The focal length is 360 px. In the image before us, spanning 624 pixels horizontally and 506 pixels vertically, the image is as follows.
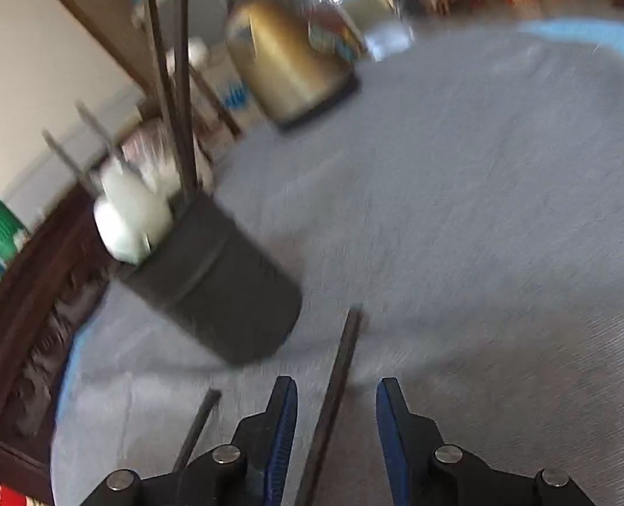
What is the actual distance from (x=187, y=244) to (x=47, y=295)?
48.8 cm

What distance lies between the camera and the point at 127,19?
6.531 feet

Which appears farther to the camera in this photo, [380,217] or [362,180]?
[362,180]

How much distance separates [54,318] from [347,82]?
0.566 m

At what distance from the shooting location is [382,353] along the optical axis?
0.512 ft

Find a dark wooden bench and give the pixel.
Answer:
(14, 347)

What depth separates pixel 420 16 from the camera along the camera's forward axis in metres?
3.185

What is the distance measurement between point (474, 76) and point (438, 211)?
189 millimetres

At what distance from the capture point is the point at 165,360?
0.271 meters

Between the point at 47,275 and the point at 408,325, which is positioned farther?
the point at 47,275

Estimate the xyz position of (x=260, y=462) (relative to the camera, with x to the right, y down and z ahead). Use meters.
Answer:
(-0.013, 0.048, 0.072)

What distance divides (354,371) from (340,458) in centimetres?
4.2

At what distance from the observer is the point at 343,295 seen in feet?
0.643

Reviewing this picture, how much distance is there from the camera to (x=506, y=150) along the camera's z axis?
0.193m

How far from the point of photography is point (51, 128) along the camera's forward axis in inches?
53.92

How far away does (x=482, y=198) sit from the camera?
0.182m

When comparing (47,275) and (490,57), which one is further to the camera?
(47,275)

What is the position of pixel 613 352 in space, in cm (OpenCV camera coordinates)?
(11.0, 3.3, 9.2)
